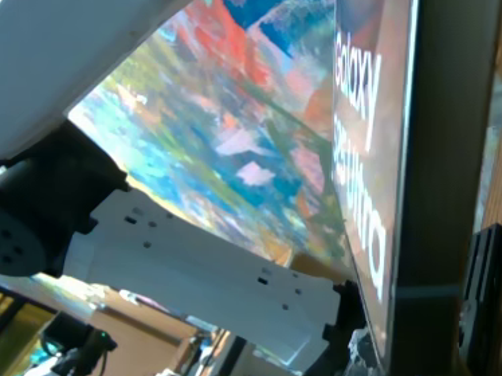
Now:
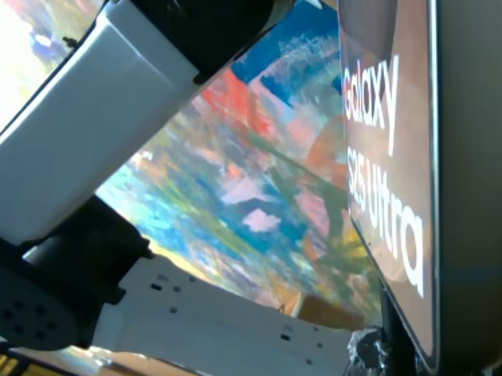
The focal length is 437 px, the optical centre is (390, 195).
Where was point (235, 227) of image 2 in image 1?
[229, 179]
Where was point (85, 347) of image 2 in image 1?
[57, 276]
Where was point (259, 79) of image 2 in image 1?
[258, 25]
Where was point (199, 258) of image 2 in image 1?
[192, 209]
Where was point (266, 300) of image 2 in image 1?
[257, 254]
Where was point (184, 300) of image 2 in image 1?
[159, 235]
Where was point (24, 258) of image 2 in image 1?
out of view
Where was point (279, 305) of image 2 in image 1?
[271, 260]
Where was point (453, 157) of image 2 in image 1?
moved
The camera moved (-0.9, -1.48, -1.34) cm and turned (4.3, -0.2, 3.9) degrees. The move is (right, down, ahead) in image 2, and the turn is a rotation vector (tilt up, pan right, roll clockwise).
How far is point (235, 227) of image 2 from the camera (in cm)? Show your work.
In image 1: (229, 179)
Lens distortion: small
Corrected for the turn = (229, 179) rotated by (-4.3, 0.2, -3.9) degrees = (231, 223)
Shift in x = 231 - 235 = -4 px, too small to triangulate
Depth by eye ≈ 139.9 cm
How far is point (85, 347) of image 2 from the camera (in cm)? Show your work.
In image 1: (57, 276)
Lens distortion: too large to triangulate
Depth by eye ≈ 30.4 cm
